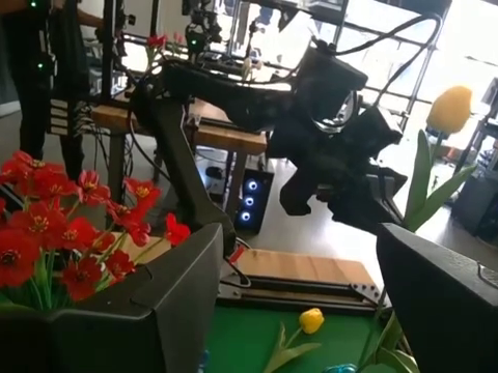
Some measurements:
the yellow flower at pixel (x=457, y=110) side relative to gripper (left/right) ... right
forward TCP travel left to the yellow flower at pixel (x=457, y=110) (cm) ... 20.2
